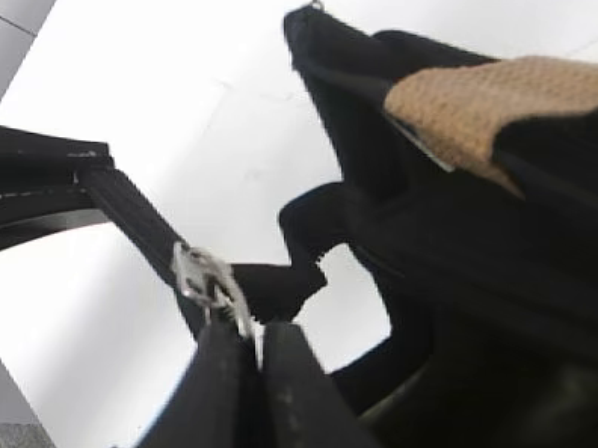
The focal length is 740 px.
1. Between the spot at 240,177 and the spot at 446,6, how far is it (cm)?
about 14.2cm
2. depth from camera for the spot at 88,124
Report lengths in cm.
about 52.5cm
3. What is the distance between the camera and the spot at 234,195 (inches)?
about 16.5in
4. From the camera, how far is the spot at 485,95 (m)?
about 0.107m
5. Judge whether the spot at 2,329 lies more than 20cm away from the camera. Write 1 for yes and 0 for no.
1
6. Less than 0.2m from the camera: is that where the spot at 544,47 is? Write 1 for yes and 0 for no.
0
